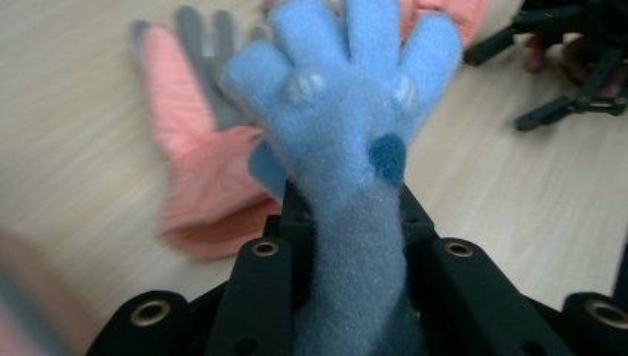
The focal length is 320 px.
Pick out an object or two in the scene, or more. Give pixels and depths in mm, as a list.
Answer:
- worktop [82, 134]: 247 mm

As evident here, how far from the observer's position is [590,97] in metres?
0.247

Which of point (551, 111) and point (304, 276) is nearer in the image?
point (304, 276)

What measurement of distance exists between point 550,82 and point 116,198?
1.336 ft

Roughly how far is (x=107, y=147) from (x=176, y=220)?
0.115 m

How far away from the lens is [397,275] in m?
0.074

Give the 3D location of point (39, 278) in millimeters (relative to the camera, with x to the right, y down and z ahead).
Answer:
(-170, 62, 198)

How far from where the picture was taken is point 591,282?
233 mm

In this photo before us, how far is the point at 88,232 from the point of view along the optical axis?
21.4cm

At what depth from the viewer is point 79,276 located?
0.202 m

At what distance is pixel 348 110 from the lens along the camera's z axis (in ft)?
0.284

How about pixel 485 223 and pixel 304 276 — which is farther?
pixel 485 223

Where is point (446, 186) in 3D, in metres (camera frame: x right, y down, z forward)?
(0.106, 0.006, 0.257)

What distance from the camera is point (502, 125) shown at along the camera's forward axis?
29.2cm

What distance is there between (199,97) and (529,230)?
0.874 ft

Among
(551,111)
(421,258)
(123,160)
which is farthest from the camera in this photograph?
(551,111)

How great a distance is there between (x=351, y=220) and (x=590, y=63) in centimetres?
35.5

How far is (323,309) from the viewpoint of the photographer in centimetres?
7.1
